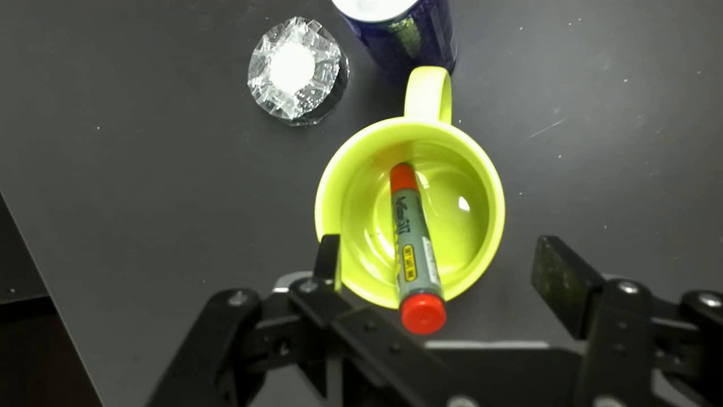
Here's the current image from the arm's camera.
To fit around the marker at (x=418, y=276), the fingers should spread 1.6 cm.
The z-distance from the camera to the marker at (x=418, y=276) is 17.0 cm.
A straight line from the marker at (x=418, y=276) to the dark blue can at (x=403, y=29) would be 11.4 cm long.
